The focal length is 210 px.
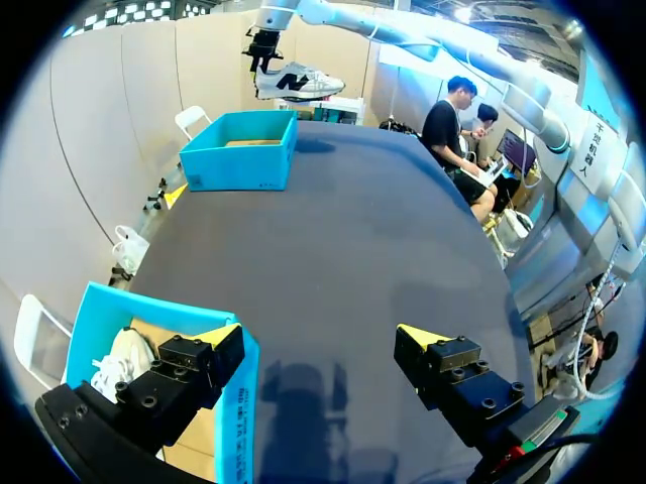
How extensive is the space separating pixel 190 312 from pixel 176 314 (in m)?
0.03

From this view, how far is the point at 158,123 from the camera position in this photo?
1419 mm

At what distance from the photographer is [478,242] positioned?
519mm

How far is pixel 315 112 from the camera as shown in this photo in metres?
1.66

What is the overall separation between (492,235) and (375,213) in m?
1.68

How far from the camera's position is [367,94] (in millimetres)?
1876

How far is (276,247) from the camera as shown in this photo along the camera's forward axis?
0.45 metres

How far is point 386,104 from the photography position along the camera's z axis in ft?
5.93

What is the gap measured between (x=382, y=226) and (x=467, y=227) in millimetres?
313

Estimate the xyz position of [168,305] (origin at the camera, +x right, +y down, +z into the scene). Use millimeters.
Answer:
(-184, 70, 202)

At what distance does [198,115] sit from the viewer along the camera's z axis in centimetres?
144.3

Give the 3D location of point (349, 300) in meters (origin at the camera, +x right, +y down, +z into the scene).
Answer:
(0.053, 0.100, 0.383)

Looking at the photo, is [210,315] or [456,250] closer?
[210,315]

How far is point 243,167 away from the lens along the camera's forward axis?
50.6cm

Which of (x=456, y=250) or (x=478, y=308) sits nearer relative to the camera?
(x=478, y=308)

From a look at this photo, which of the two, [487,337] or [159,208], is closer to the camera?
[487,337]

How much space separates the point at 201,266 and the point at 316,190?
367mm

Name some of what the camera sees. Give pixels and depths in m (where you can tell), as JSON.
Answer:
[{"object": "shoe", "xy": [116, 358]}, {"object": "box wall", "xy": [236, 404], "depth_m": 0.179}]
